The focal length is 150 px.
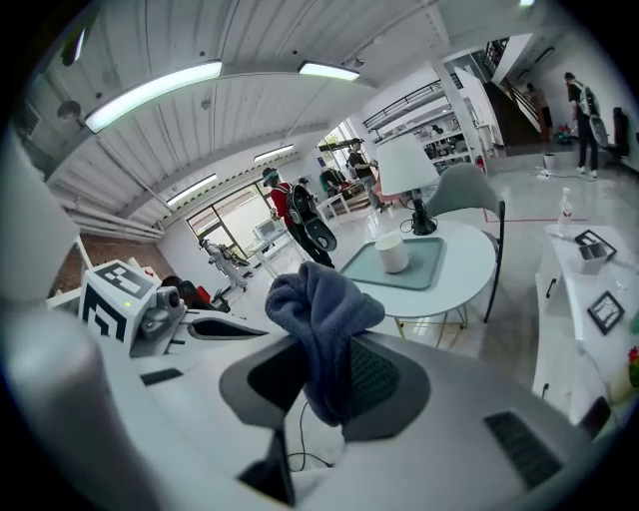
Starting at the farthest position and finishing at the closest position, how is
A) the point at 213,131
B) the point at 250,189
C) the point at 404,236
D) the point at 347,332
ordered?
the point at 250,189, the point at 213,131, the point at 404,236, the point at 347,332

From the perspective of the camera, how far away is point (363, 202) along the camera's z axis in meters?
4.060

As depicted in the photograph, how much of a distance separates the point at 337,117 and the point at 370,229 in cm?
342.6

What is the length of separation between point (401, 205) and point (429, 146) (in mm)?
1435

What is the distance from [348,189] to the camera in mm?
4263

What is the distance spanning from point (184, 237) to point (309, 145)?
15.433ft

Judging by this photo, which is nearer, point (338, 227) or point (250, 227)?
point (338, 227)

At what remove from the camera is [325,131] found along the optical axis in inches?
143.79

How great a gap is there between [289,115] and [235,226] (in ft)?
11.242

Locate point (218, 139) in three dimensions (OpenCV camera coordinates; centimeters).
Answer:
(-195.0, -213.8, 206.2)

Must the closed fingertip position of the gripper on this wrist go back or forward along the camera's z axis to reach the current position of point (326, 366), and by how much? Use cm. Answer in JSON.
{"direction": "back", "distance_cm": 2.0}

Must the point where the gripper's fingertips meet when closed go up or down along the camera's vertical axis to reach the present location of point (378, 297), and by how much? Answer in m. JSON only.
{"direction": "down", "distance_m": 0.066}

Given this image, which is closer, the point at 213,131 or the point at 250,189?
the point at 213,131

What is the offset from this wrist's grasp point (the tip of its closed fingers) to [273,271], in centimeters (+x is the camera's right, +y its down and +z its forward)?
(-79.2, 23.0, 222.2)

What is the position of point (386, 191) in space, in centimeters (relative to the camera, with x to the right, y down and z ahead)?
(22.2, -22.0, 48.2)

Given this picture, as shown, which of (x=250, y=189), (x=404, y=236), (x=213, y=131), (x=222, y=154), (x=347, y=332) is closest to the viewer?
(x=347, y=332)

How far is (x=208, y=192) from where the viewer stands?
146.21 inches

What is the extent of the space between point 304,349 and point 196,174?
4.016 metres

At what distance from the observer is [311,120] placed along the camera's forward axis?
3.052 metres

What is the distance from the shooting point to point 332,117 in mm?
3287

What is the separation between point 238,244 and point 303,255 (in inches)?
102.95

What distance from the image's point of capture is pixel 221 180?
3631 mm

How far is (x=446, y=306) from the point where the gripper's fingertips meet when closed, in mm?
313

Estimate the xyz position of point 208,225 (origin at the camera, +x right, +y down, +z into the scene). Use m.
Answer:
(-3.534, -0.897, 3.949)

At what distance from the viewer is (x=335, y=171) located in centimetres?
424.3

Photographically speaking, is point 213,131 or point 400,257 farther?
point 213,131

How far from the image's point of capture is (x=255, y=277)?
3674 mm
